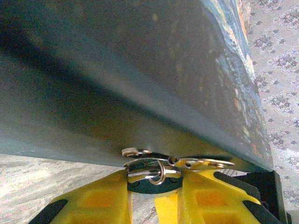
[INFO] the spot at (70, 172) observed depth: 13.9 centimeters.
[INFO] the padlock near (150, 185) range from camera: 8.2 centimeters.
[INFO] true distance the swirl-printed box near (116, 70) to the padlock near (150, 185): 6.5 centimeters.
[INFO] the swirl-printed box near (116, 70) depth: 3.1 centimeters.
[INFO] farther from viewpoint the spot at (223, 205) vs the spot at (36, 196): The spot at (36, 196).
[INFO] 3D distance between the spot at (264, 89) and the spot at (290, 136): 16.1 centimeters.
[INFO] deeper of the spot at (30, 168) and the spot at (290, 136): The spot at (290, 136).
